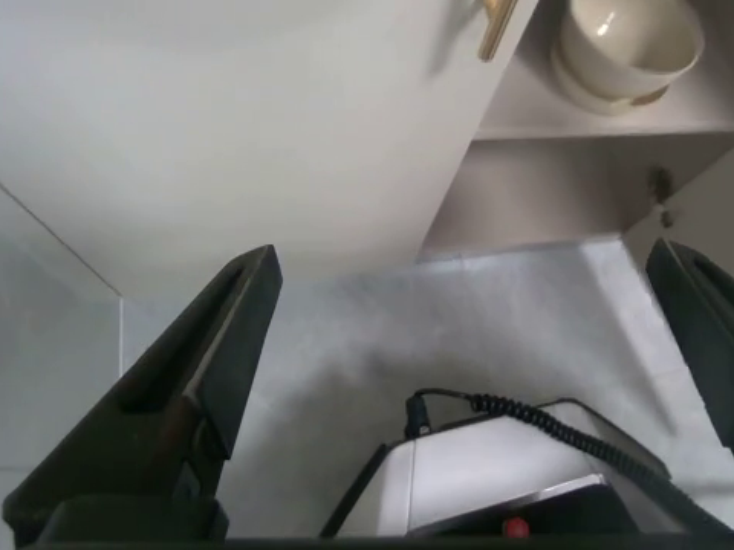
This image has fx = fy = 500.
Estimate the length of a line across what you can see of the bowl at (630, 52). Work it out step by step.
True size ≈ 14.6 cm
Opposite edges: (557, 52), (701, 52)
Size in pixels = 701 - 557 = 144 px
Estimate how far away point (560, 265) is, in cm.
95.5
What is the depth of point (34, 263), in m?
0.500
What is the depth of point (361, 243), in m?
0.674
